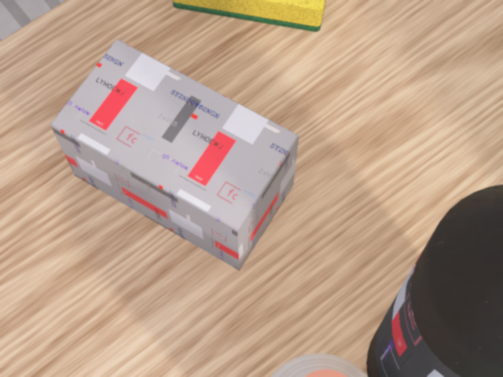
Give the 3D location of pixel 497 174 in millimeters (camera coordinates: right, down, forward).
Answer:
(158, -9, 540)

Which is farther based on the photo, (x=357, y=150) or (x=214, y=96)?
(x=357, y=150)

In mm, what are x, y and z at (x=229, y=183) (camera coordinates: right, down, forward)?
(-12, -3, 459)

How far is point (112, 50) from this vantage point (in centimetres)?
49.2

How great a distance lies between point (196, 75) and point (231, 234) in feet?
0.50

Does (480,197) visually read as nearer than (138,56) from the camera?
Yes

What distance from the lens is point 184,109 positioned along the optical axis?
476mm

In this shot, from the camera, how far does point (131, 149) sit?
0.47 m

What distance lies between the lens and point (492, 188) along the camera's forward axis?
327mm

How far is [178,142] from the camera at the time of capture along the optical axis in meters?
0.47

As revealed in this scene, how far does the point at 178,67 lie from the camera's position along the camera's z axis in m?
0.57

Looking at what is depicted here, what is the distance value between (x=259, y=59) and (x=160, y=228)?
139 millimetres

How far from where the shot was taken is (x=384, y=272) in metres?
0.52

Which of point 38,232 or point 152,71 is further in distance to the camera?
point 38,232

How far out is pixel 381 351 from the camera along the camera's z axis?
0.43m

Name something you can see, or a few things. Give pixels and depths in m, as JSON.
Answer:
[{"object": "box", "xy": [178, 152], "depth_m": 0.466}]

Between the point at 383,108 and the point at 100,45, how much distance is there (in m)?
0.20

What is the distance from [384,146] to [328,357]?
186 millimetres
